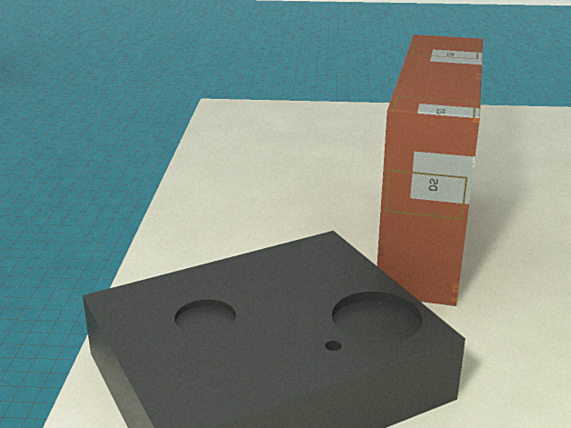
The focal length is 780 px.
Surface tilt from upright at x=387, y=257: 0°
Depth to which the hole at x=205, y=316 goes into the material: 4 mm
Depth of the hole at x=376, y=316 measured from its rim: 6 mm
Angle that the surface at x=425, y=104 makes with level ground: 0°
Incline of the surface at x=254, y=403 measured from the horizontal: 0°
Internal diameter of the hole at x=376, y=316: 51 mm
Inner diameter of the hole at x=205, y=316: 35 mm
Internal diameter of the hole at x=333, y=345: 9 mm
